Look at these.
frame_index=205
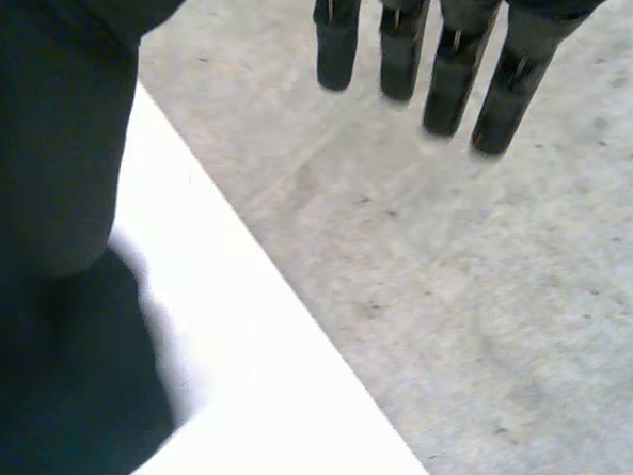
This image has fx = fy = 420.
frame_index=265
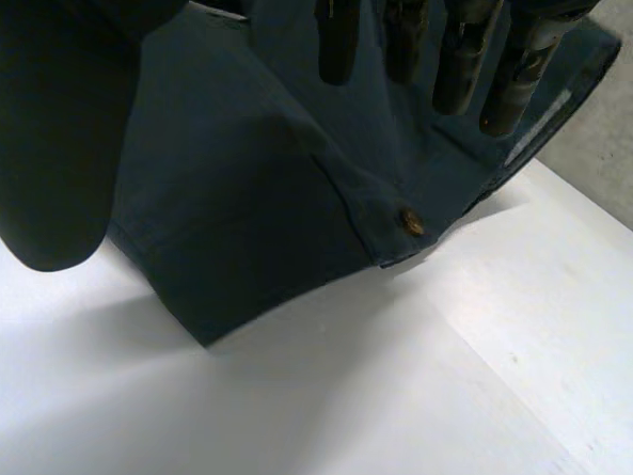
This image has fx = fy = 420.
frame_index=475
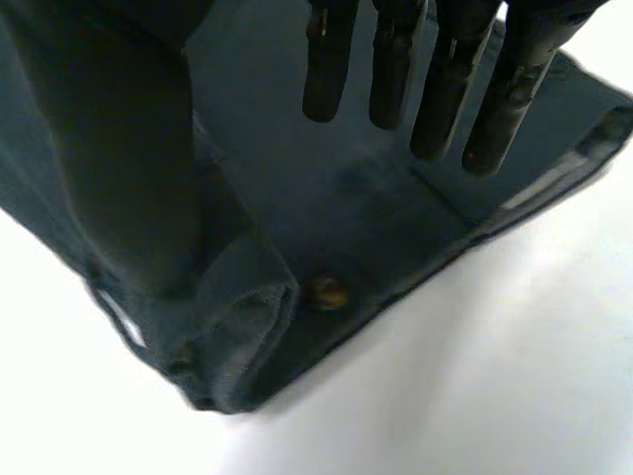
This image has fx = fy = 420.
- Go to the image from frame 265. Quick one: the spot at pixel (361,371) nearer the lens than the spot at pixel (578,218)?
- yes
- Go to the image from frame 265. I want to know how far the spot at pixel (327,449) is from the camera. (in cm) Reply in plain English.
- From where the picture was taken, the spot at pixel (327,449) is about 14.6 centimetres away.
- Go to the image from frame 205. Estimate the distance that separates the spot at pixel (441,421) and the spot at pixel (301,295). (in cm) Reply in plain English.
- The actual distance between the spot at pixel (441,421) and the spot at pixel (301,295) is close to 23.2 centimetres.
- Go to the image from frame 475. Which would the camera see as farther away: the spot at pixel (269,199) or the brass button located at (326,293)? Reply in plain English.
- Ranking the spot at pixel (269,199) and the brass button located at (326,293) by depth, the farther comes out as the spot at pixel (269,199).
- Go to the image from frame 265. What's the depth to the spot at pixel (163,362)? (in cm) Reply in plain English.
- The depth of the spot at pixel (163,362) is 15.0 centimetres.
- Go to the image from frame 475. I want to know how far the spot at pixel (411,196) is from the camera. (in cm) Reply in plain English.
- The spot at pixel (411,196) appears at a camera distance of 25.7 centimetres.
